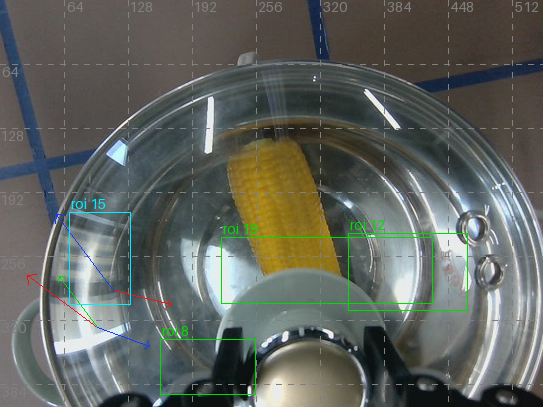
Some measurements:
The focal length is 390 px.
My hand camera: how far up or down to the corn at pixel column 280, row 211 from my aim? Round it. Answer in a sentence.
The vertical component of the corn at pixel column 280, row 211's offset from the gripper axis, in the wrist image, is 2 inches up.
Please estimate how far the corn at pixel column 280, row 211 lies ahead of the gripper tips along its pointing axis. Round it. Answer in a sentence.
For the fingertips to be even with the corn at pixel column 280, row 211, the arm must advance 3 inches.
